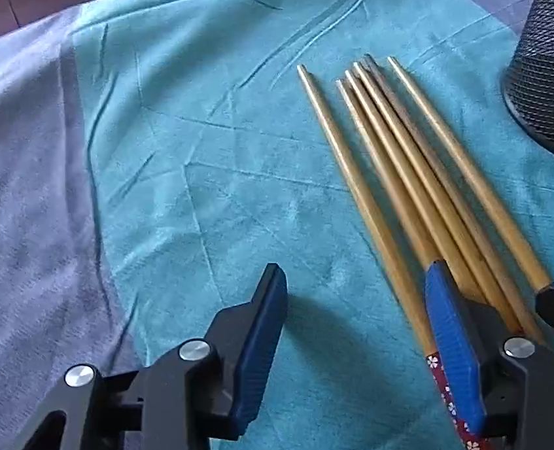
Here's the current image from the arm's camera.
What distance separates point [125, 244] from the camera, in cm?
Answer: Maybe 14.5 cm.
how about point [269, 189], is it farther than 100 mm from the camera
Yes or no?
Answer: yes
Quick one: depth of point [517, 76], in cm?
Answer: Close to 15.7 cm.
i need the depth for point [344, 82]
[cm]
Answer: Close to 18.0 cm.
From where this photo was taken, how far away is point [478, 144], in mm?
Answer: Around 156 mm.
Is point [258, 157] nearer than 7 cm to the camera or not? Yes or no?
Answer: no
